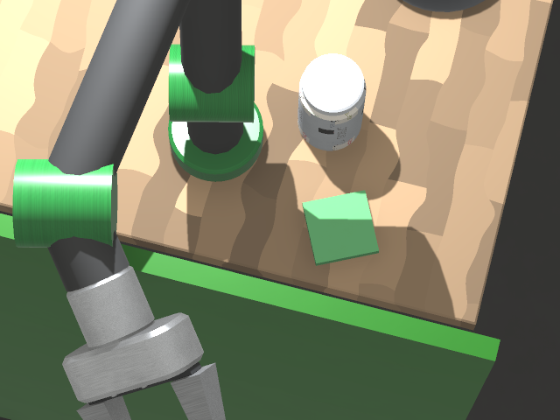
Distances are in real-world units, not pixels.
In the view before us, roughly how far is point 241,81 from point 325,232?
240mm

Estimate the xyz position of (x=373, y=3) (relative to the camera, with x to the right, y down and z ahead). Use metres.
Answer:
(0.101, -0.224, 2.314)

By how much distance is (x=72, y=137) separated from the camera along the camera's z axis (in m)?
1.807

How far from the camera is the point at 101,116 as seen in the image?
1.804 m

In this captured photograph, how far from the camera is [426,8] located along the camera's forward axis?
229.7cm

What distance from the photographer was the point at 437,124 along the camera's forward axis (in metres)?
2.277

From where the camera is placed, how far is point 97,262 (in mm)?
1808

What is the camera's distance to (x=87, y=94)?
181.0cm

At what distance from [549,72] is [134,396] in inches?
35.89

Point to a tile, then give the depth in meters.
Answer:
(340, 227), 2.234 meters

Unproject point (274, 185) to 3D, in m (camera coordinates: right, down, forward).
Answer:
(-0.006, -0.026, 2.257)

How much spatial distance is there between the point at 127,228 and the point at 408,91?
33.6 centimetres

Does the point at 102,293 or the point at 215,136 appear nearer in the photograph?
the point at 102,293

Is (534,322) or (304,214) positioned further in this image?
(534,322)

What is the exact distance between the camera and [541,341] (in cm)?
298.0

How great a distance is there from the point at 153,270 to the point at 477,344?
0.293 meters

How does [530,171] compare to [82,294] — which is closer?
[82,294]

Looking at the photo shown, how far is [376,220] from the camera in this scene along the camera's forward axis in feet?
7.373
